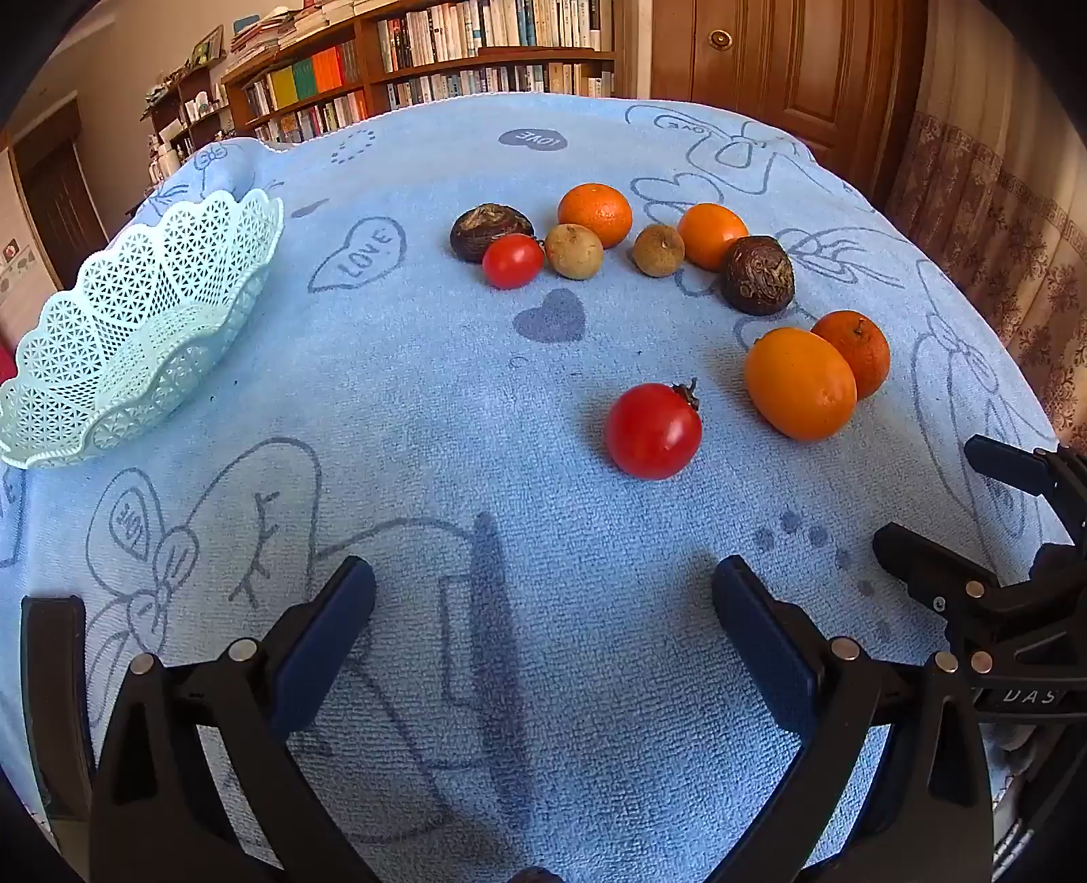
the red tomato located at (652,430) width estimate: 3.0 centimetres.
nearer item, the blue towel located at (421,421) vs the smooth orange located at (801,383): The smooth orange.
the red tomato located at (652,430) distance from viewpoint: 11.4 centimetres.
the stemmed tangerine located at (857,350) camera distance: 12.5 centimetres.
